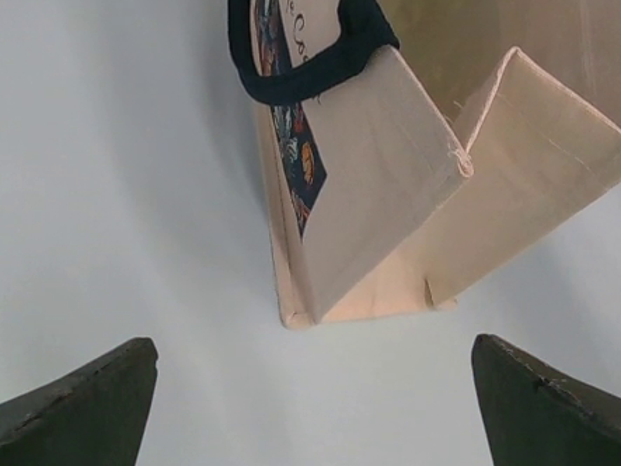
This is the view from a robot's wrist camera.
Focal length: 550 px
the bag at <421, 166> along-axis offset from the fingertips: 10 cm
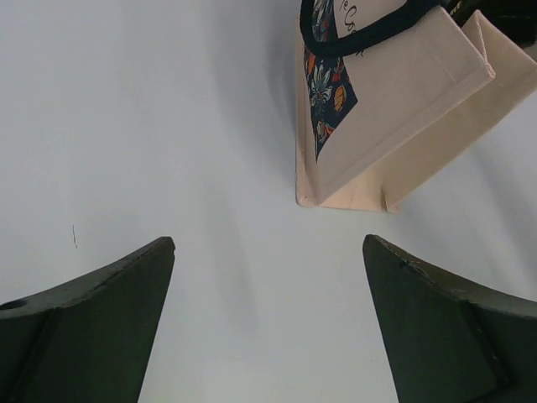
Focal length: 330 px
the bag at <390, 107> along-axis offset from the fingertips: 15 cm
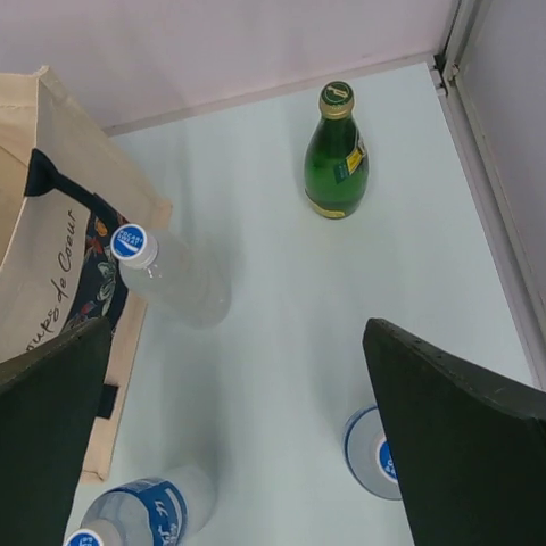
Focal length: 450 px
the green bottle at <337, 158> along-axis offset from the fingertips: 26 cm
